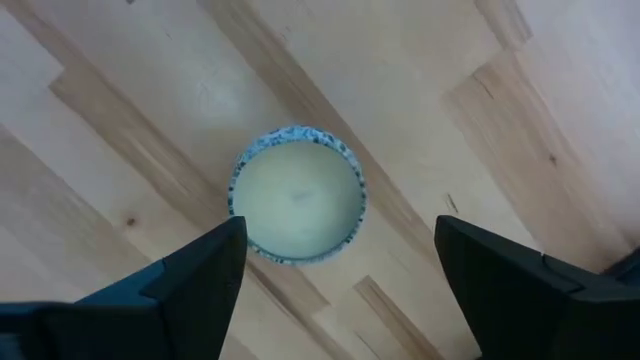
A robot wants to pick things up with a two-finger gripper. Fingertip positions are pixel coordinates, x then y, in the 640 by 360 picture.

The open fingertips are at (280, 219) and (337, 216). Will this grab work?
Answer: No

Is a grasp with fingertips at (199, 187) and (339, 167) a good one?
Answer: No

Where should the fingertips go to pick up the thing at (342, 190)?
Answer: [[217, 183], [377, 180]]

